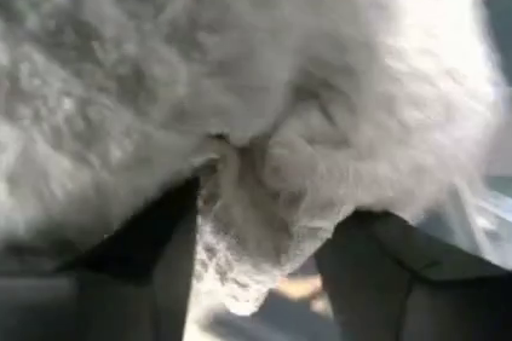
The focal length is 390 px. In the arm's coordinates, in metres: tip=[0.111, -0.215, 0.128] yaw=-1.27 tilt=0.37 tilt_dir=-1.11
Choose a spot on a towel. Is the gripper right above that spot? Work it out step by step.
Towel: at (246, 207)
Spot straight below the gripper: (250, 195)
Error right in the image ≈ -0.007 m
Error up in the image ≈ 0.004 m
Image right, in the arm's axes = (cos(yaw), sin(yaw)) = (cos(-1.27), sin(-1.27)) = (0.296, -0.955)
Image up, in the arm's axes = (-sin(yaw), cos(yaw)) = (0.955, 0.296)
Move = error right · image right + error up · image up = -0.007 · (0.296, -0.955) + 0.004 · (0.955, 0.296) = (0.002, 0.008) m
New position = tip + move = (0.111, -0.215) + (0.002, 0.008) = (0.113, -0.207) m
Length of the move = √(0.002² + 0.008²) = 0.008 m
Lined up (within 0.02 m)? 0.008 < 0.02, so yes
